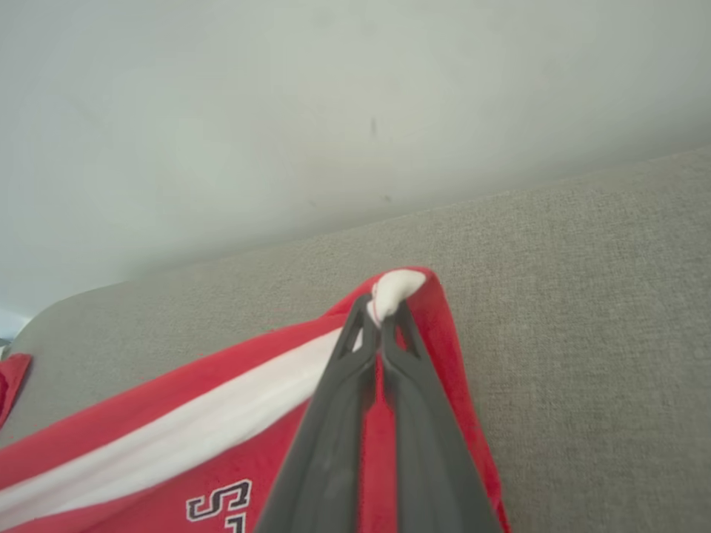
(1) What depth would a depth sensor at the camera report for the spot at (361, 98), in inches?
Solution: 13.7 inches
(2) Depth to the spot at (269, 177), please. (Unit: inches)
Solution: 17.6 inches
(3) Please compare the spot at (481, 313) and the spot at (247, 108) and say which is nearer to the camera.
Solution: the spot at (481, 313)
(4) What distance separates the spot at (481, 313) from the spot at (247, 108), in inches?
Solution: 12.4 inches
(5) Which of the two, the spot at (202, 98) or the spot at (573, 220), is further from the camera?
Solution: the spot at (202, 98)
